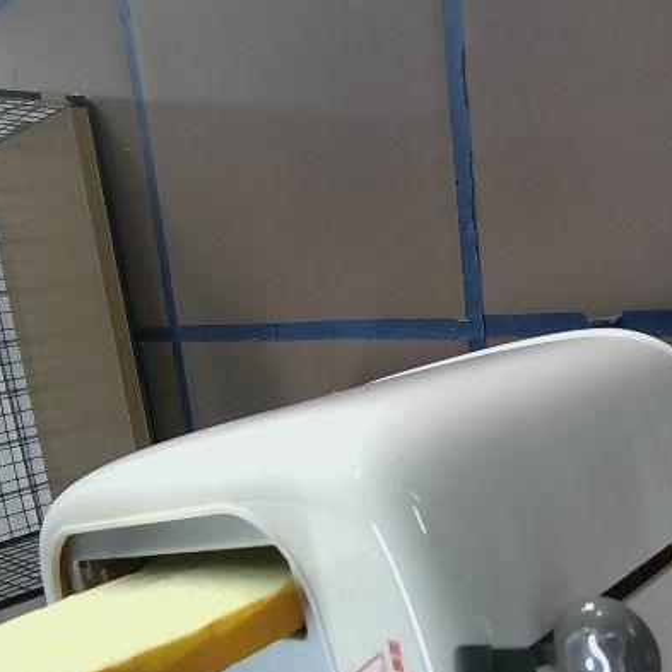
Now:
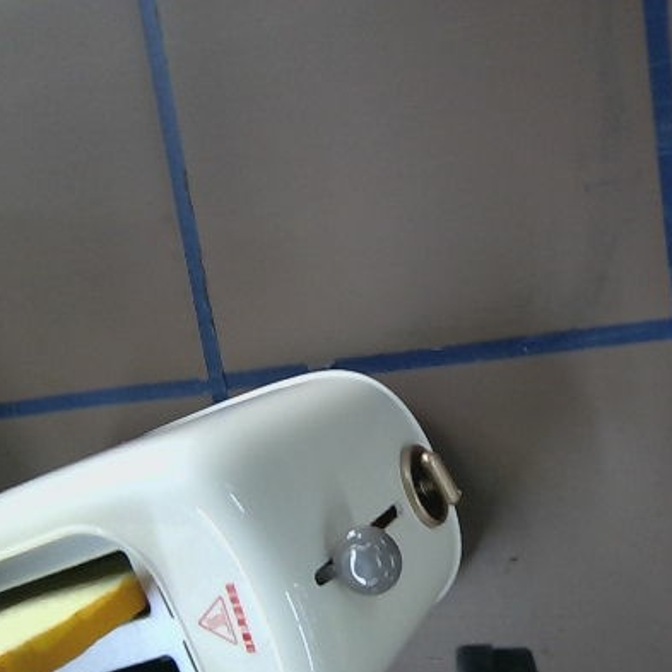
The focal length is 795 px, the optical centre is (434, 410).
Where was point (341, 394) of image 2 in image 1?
[620, 365]
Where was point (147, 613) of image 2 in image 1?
[304, 635]
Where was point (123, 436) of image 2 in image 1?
[371, 376]
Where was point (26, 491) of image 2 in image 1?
[198, 445]
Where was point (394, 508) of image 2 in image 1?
[670, 550]
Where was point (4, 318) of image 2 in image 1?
[268, 230]
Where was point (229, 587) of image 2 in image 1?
[393, 645]
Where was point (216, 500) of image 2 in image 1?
[391, 513]
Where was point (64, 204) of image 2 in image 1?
[332, 98]
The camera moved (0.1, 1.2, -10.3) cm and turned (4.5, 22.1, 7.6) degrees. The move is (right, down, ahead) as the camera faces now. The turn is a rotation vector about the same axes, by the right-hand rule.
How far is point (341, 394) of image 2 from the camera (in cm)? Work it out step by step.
Same point in image 1: (620, 365)
Lens distortion: small
Corrected for the turn = (620, 365) rotated by (-4.5, -22.1, -7.6) degrees = (306, 425)
Disparity in x = 306 - 341 = -35 px
Pixels from centre = 306 - 434 = -128 px
Depth = (focal length * move right - pixels from centre * move ahead) / disparity = (795 * 0.1 - (-128) * (-10.3)) / (-35) = (79.5 - 1318.4) / (-35) = -1238.9 / (-35) = 35.4 cm
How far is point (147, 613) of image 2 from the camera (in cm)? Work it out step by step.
Same point in image 1: (304, 635)
Lens distortion: small
Corrected for the turn = (304, 635) rotated by (-4.5, -22.1, -7.6) degrees = (-16, 785)
Disparity in y = 785 - 613 = 172 px
Pixels from centre = 785 - 410 = 375 px
Depth = (focal length * move down - pixels from centre * move ahead) / disparity = (795 * 1.2 - 375 * (-10.3)) / 172 = (954 - (-3862.5)) / 172 = 4816.5 / 172 = 28.0 cm
